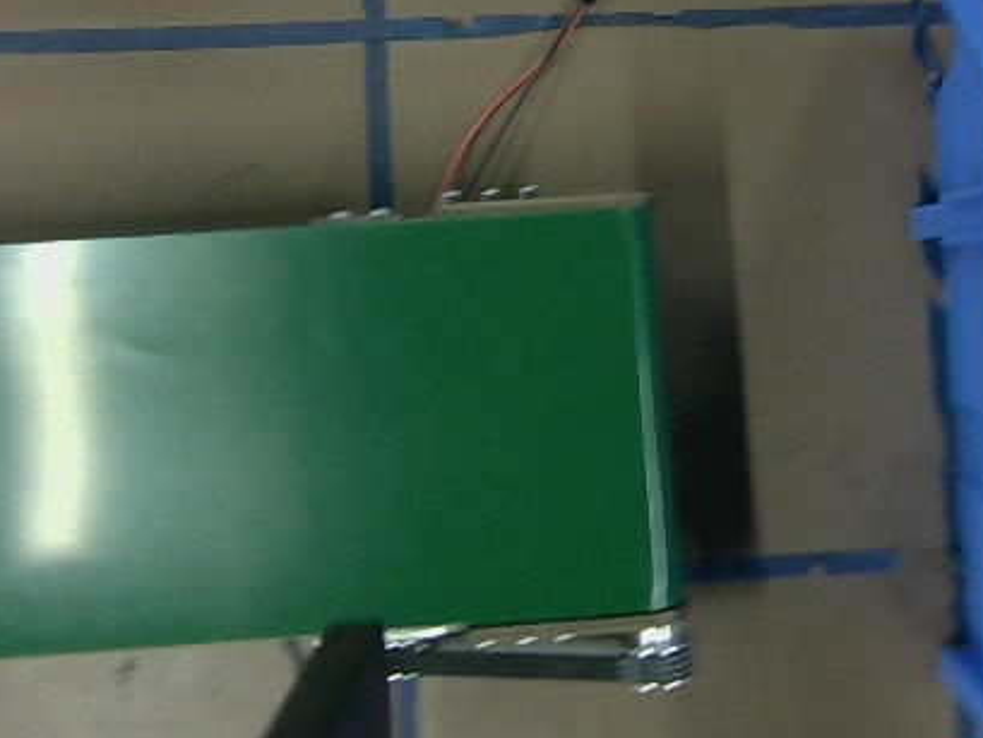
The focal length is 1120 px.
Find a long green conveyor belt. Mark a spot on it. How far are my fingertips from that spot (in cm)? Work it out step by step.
Where the fingertips would meet: at (721, 643), depth ≈ 16.0 cm
Long green conveyor belt: at (251, 436), depth ≈ 40.4 cm
Ahead = object depth − fingertip depth = 40.4 − 16.0 = 24.4 cm
Right of the fingertips ≈ -15.2 cm
Down from the fingertips ≈ 1.3 cm
Distance = √(ahead² + right² + down²) = √(24.4² + (-15.2)² + 1.3²) = 28.8 cm
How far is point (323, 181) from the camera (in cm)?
47.7
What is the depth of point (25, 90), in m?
0.47
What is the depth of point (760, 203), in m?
0.48
